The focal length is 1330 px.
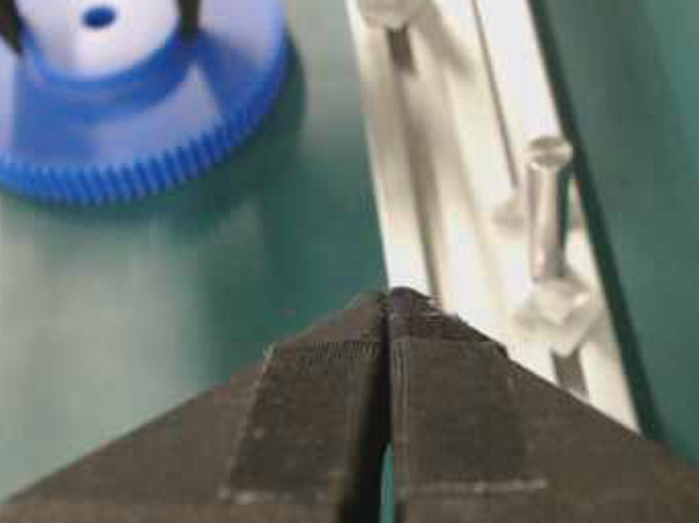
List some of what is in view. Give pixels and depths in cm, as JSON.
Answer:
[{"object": "rail", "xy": [447, 94], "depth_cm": 41.9}, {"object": "gear", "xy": [111, 64], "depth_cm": 42.8}]

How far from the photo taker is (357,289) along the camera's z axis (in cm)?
40.7

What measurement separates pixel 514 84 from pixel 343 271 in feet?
0.265

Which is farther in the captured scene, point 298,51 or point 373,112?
point 298,51

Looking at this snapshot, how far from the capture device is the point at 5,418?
1.308 ft

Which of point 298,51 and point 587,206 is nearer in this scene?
point 587,206

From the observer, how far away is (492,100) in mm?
416

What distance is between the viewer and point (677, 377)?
1.235ft

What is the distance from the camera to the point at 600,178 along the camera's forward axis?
421 millimetres

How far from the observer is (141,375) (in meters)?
0.401

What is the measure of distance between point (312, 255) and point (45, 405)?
93 millimetres

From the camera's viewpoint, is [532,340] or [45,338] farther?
[45,338]

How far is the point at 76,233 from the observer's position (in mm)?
435

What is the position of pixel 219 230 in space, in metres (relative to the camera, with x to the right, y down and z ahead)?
(-0.042, -0.010, 0.428)

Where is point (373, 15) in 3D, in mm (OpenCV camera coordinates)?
(8, -79, 425)

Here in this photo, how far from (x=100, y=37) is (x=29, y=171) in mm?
49

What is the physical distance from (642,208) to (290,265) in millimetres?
112

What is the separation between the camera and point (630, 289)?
39.5 centimetres
